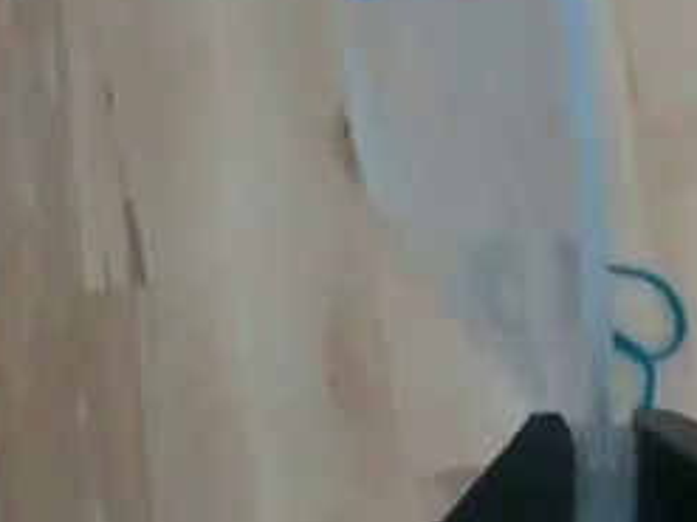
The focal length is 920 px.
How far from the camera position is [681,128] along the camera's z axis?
30.2 centimetres

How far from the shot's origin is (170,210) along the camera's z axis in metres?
0.294

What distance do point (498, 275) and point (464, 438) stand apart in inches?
2.12

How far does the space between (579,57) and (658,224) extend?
2.46 inches

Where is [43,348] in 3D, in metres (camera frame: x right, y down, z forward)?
(-0.088, 0.026, 0.288)

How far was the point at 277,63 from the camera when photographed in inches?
11.84

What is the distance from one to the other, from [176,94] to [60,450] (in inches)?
4.44

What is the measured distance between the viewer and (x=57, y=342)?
28.8 centimetres

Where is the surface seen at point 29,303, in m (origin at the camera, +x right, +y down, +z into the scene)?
(-0.092, 0.013, 0.290)

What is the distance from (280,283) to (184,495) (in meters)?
0.070

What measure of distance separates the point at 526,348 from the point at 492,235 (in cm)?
3.8

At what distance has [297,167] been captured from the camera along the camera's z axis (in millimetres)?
297

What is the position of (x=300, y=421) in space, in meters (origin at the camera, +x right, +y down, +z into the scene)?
(-0.014, 0.050, 0.287)

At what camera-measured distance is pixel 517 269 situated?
0.295 m

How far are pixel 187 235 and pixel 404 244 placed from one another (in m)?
0.067

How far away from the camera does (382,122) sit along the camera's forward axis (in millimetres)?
300

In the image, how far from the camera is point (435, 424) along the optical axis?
0.288 metres

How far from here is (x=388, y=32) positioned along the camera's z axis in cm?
30.3
